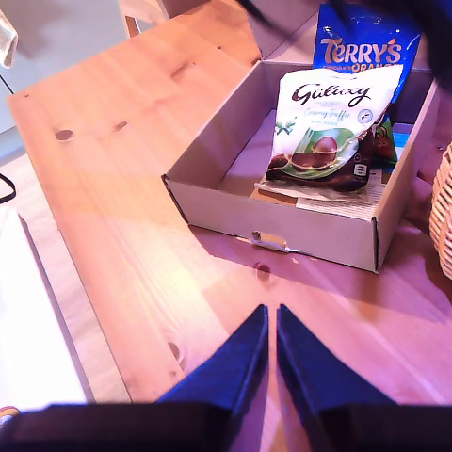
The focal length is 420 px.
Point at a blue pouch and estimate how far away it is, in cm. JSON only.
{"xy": [375, 40], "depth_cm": 42.0}
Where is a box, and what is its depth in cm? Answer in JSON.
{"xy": [199, 176], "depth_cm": 42.2}
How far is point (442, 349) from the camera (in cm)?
30.5
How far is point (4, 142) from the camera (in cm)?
184.9
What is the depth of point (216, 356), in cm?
9.7
